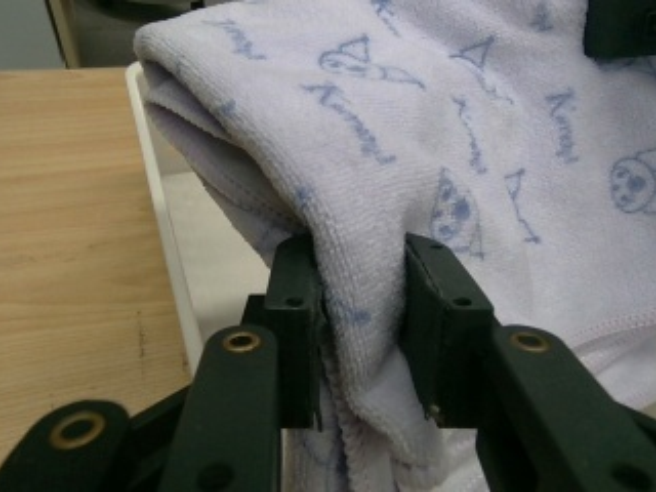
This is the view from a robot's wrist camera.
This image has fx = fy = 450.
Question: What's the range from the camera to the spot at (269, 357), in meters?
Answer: About 0.066 m.

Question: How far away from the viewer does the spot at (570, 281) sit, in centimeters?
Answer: Roughly 14.7 cm.

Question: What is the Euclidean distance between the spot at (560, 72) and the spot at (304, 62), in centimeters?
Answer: Straight line: 10.5 cm.

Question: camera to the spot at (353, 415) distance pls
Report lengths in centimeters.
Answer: The camera is 9.3 cm from the spot at (353, 415).

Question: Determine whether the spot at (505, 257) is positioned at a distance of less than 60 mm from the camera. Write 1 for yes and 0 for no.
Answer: 0

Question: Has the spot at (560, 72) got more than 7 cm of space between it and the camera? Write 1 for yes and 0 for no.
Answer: 1

